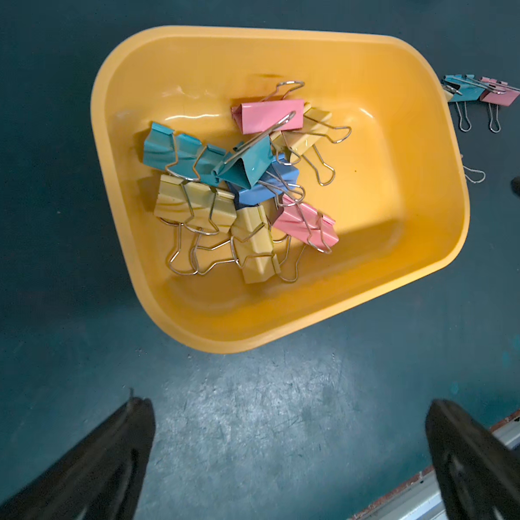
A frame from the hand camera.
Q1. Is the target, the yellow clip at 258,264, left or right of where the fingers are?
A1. left

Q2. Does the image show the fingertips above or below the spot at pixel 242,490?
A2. above

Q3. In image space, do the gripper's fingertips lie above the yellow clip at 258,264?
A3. no

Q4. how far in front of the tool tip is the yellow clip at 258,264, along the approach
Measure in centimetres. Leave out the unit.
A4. 11.9

